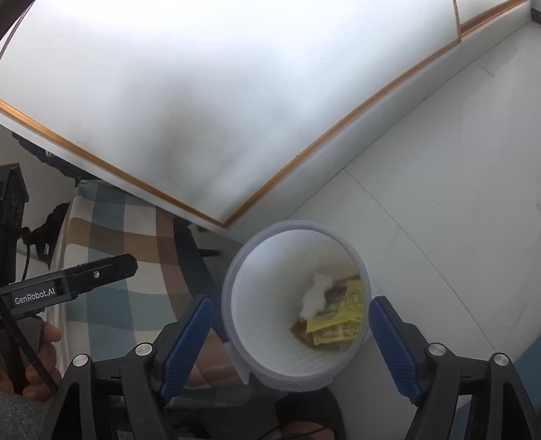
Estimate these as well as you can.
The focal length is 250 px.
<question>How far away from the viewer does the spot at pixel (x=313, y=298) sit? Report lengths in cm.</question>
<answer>43</answer>
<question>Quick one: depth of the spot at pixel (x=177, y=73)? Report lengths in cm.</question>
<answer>27</answer>
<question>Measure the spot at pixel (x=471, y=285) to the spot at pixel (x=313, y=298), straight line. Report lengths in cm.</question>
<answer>30</answer>
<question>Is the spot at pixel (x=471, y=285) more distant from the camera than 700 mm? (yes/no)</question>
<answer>no</answer>
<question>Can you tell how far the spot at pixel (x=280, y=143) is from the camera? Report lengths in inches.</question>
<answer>17</answer>
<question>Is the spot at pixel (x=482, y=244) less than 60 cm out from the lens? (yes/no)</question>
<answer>yes</answer>
